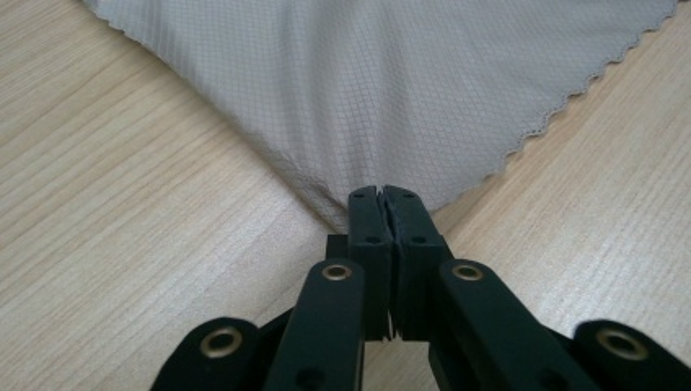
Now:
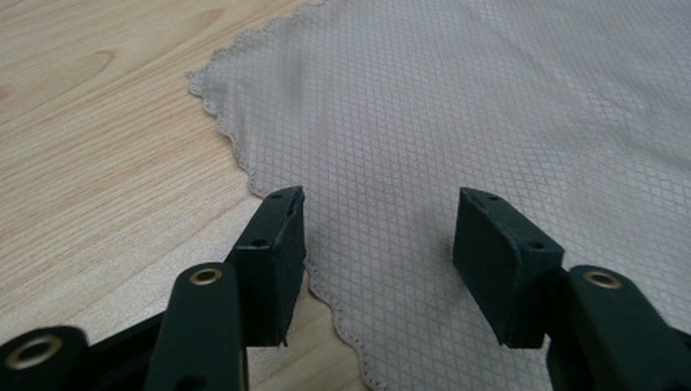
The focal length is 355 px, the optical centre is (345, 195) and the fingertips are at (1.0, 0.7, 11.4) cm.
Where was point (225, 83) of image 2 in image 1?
out of view
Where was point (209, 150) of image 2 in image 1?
[88, 36]
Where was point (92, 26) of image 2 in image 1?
out of view
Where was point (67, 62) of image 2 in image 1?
out of view
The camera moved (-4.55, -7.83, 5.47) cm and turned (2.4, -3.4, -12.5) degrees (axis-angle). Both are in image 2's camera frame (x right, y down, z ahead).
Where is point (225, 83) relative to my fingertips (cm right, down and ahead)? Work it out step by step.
In image 1: out of view, so can't triangulate
Estimated depth: about 14.3 cm
Right of the camera = (x - centre x) * depth / focal length = (225 - 345) * 14.3 / 355 = -4.8 cm
Down from the camera = (y - centre y) * depth / focal length = (83 - 195) * 14.3 / 355 = -4.5 cm
From the fingertips = (right, down, depth) - fingertips = (-4.8, -4.5, 14.3) - (1.0, 0.7, 11.4) = (-5.8, -5.2, 2.9) cm
Would the fingertips close on that exact spot? no
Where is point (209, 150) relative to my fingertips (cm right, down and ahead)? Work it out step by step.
In image 1: (88, 36)
Lens distortion: small
Corrected for the turn = (88, 36) rotated by (-2.4, 3.4, 12.5) degrees = (159, 12)
Parallax in y = 12 - 150 = -138 px
Pixels from centre = 12 - 195 = -183 px
Depth = (focal length * move down - pixels from centre * move ahead) / parallax = (355 * (-7.83) - (-183) * 5.47) / (-138) = (-2779.65 - (-1001.01)) / (-138) = -1778.64 / (-138) = 12.9 cm
Right of the camera = (x - centre x) * depth / focal length = (209 - 345) * 12.9 / 355 = -4.9 cm
Down from the camera = (y - centre y) * depth / focal length = (150 - 195) * 12.9 / 355 = -1.6 cm
From the fingertips = (right, down, depth) - fingertips = (-4.9, -1.6, 12.9) - (1.0, 0.7, 11.4) = (-5.9, -2.3, 1.5) cm
Would the fingertips close on that exact spot? no
